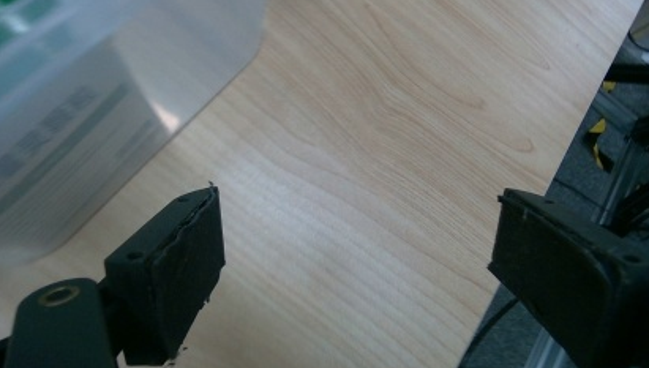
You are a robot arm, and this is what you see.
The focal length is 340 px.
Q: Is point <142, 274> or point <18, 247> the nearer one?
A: Point <142, 274>.
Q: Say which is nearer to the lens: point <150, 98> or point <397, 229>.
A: Closer: point <150, 98>
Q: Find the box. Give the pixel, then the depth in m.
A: <95, 95>, 0.108 m
